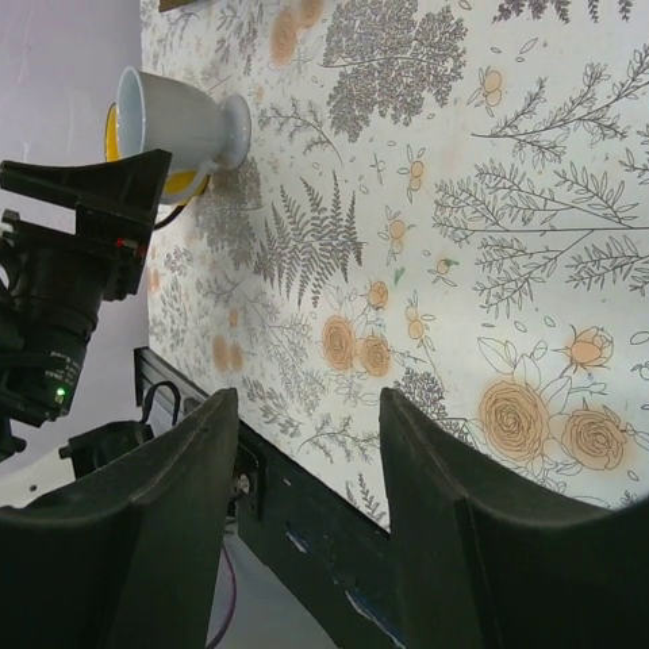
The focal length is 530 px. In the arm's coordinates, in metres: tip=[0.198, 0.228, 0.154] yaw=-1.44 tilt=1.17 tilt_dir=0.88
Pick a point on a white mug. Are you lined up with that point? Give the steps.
White mug: pixel (164, 114)
Spot straight below the gripper: (593, 353)
Error right in the image ≈ -0.300 m
Error up in the image ≈ 0.151 m
Image right, in the arm's axes = (cos(yaw), sin(yaw)) = (cos(-1.44), sin(-1.44)) = (0.130, -0.991)
Image up, in the arm's axes = (-sin(yaw), cos(yaw)) = (0.991, 0.130)
Move = error right · image right + error up · image up = -0.300 · (0.130, -0.991) + 0.151 · (0.991, 0.130) = (0.111, 0.317) m
New position = tip + move = (0.198, 0.228) + (0.111, 0.317) = (0.309, 0.545) m
Length of the move = √(0.111² + 0.317²) = 0.336 m
Lined up (within 0.02 m)? 0.336 ≥ 0.02, so no
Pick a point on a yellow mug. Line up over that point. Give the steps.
Yellow mug: pixel (179, 181)
Spot straight below the gripper: (593, 353)
Error right in the image ≈ -0.340 m
Error up in the image ≈ 0.107 m
Image right, in the arm's axes = (cos(yaw), sin(yaw)) = (cos(-1.44), sin(-1.44)) = (0.130, -0.991)
Image up, in the arm's axes = (-sin(yaw), cos(yaw)) = (0.991, 0.130)
Move = error right · image right + error up · image up = -0.340 · (0.130, -0.991) + 0.107 · (0.991, 0.130) = (0.062, 0.351) m
New position = tip + move = (0.198, 0.228) + (0.062, 0.351) = (0.260, 0.579) m
Length of the move = √(0.062² + 0.351²) = 0.356 m
Lined up before the move (within 0.02 m)? 0.356 ≥ 0.02, so no
